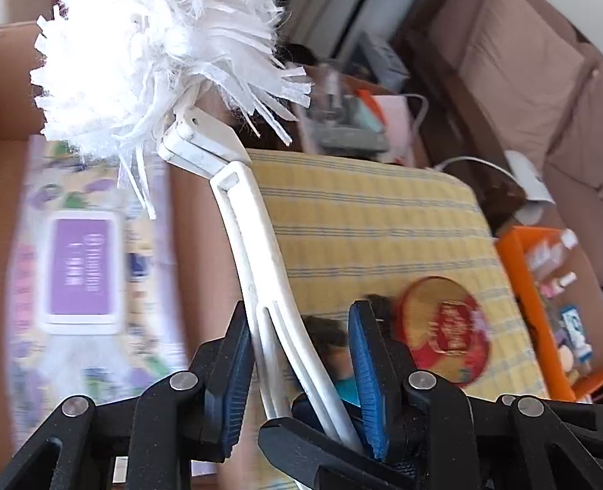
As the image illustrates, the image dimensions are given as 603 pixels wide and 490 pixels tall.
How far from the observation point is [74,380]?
206mm

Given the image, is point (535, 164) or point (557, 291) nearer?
point (557, 291)

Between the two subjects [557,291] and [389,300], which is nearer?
[389,300]

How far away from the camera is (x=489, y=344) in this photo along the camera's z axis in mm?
323

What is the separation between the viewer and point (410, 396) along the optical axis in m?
0.082

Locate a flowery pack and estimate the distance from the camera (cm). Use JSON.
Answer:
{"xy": [81, 276], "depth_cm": 23.7}

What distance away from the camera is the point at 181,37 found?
10.1 centimetres

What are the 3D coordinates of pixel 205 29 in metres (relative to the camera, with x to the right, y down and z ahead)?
(-0.033, -0.072, 0.104)

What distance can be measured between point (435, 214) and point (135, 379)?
0.402m

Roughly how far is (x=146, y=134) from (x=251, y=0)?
0.206 ft

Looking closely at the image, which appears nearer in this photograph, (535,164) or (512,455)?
(512,455)

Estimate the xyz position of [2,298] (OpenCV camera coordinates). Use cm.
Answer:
(-24.5, 5.0, 22.3)

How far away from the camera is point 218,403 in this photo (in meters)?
0.079

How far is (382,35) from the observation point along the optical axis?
1.043 meters

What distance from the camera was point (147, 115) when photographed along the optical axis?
0.112 metres

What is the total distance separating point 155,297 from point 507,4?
109.1 centimetres

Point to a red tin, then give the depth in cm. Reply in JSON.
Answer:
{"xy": [445, 332], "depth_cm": 30.8}

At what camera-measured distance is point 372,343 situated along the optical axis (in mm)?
104

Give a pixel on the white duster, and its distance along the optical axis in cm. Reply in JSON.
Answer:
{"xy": [164, 45], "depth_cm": 10.1}

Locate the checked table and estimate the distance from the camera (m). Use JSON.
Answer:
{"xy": [366, 216], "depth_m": 0.417}

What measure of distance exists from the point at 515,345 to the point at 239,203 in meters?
0.424
